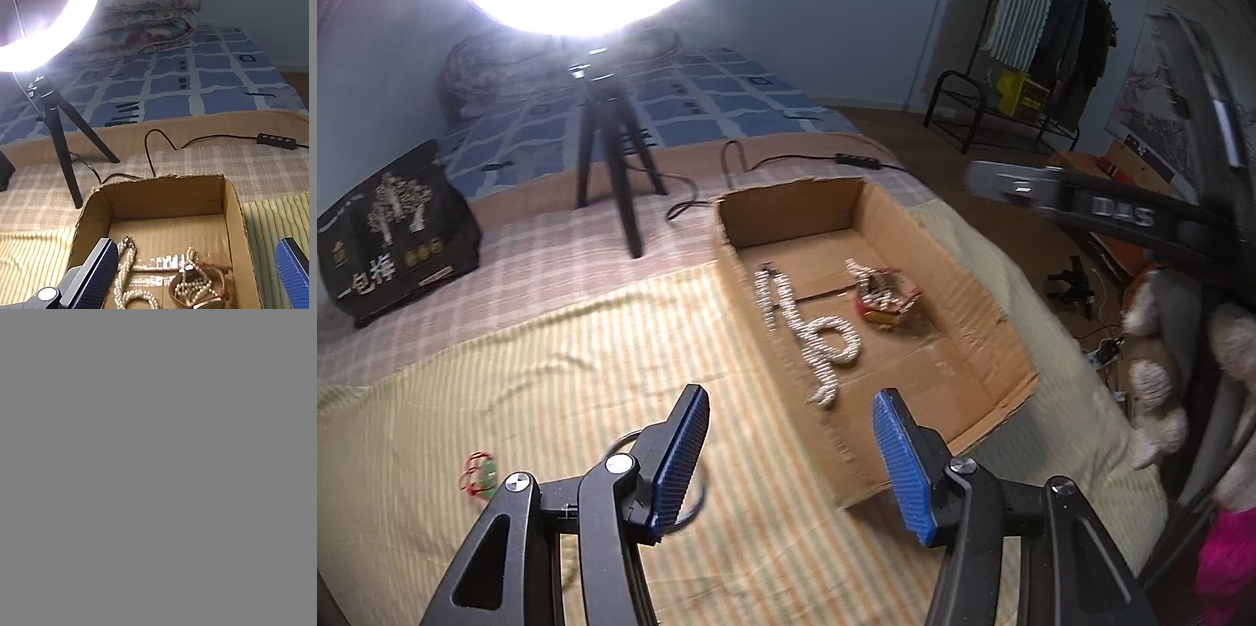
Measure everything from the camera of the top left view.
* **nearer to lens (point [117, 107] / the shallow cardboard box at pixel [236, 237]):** shallow cardboard box at pixel [236, 237]
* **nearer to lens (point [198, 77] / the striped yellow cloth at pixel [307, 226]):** striped yellow cloth at pixel [307, 226]
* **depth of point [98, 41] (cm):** 101.5
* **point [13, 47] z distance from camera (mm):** 297
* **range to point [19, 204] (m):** 0.420
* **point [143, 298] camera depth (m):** 0.245
